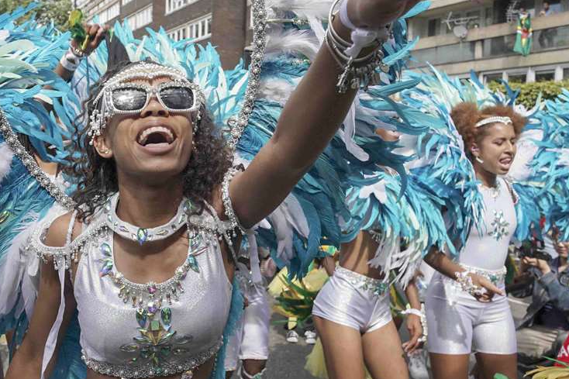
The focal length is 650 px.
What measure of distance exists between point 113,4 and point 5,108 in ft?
195

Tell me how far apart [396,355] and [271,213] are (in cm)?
190

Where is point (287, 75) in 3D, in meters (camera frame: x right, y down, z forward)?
(0.00, -0.35, 1.99)

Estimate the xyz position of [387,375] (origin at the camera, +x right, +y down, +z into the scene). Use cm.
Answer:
(53, 98, 355)

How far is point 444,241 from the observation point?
3.87m

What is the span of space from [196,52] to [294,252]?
1.14 meters

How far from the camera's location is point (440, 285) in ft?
13.1

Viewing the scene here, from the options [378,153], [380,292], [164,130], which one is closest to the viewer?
[164,130]

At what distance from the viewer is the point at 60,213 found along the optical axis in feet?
6.37

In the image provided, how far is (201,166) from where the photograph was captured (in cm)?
188

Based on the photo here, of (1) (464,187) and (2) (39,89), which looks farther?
(1) (464,187)

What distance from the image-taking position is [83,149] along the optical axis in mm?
1985

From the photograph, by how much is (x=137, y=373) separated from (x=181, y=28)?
39.6 m

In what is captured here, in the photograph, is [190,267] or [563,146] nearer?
[190,267]

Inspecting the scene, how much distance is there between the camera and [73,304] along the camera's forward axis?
1918 mm

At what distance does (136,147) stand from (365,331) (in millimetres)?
2281

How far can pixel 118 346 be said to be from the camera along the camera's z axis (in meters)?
1.74

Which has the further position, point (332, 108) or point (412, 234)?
point (412, 234)

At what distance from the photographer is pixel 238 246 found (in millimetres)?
1886

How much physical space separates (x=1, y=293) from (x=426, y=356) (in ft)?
16.3

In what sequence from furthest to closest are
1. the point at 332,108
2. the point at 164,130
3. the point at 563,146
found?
1. the point at 563,146
2. the point at 164,130
3. the point at 332,108

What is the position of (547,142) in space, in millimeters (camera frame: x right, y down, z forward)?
(2049, -377, 5455)

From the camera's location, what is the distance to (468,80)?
16.4ft
